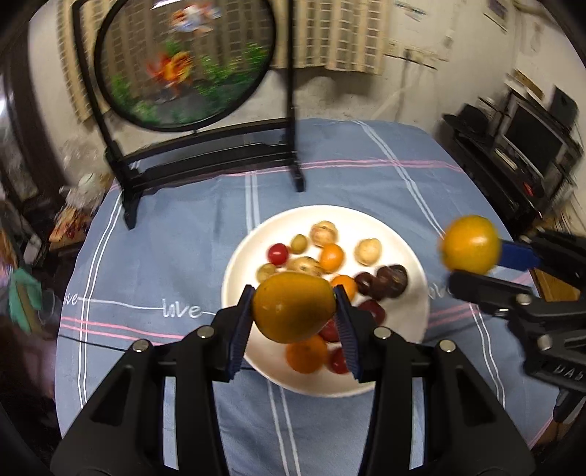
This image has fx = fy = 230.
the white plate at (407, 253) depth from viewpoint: 28.3 cm
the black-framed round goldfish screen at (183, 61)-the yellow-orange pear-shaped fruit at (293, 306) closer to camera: the yellow-orange pear-shaped fruit
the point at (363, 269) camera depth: 29.5 cm
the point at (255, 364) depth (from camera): 19.9 cm
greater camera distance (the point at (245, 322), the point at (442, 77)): the point at (442, 77)
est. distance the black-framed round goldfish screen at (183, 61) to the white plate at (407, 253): 43.1 cm
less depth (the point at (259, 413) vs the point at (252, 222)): the point at (259, 413)
